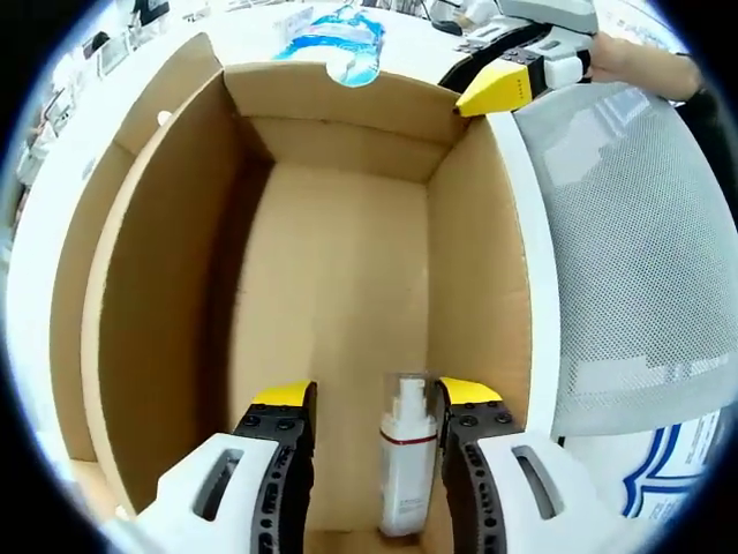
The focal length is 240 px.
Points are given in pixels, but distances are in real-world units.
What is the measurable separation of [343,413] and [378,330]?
5.8 cm

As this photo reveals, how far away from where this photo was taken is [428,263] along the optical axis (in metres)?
0.169

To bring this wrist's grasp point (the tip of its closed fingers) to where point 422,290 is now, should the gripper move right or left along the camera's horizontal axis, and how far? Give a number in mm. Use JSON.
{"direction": "right", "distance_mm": 33}

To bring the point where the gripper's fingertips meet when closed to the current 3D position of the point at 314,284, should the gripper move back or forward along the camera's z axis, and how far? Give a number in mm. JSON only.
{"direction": "forward", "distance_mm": 24}

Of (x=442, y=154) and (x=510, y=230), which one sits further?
(x=442, y=154)

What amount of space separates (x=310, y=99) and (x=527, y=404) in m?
0.176

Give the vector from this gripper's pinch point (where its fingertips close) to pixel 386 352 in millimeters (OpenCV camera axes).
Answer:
(9, -1, 23)

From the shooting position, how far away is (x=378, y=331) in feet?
0.490

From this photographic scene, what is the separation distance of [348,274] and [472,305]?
0.079m

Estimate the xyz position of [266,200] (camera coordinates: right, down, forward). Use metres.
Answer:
(-0.079, -0.053, 0.155)

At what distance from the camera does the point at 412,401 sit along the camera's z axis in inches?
4.70

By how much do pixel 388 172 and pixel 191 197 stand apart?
137 mm

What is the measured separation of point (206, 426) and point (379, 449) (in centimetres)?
11.4

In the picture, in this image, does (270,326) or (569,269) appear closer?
(270,326)

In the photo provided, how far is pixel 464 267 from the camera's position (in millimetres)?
123

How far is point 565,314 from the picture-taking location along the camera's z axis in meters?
0.207

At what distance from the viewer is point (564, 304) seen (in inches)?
8.32

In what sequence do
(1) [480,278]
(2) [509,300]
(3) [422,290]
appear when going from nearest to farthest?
1. (2) [509,300]
2. (1) [480,278]
3. (3) [422,290]

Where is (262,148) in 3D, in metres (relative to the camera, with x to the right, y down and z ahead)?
(-0.084, -0.091, 0.146)

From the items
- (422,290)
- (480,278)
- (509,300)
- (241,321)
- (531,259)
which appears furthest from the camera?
(531,259)

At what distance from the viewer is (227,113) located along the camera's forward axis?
0.334 ft

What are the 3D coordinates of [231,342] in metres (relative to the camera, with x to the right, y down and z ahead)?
(-0.090, 0.042, 0.127)

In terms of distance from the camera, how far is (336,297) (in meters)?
0.149

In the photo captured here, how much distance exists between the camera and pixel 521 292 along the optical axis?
7.9 centimetres

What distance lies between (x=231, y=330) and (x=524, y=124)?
438 mm

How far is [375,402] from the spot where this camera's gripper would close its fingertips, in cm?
3.2

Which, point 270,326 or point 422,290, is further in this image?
point 422,290
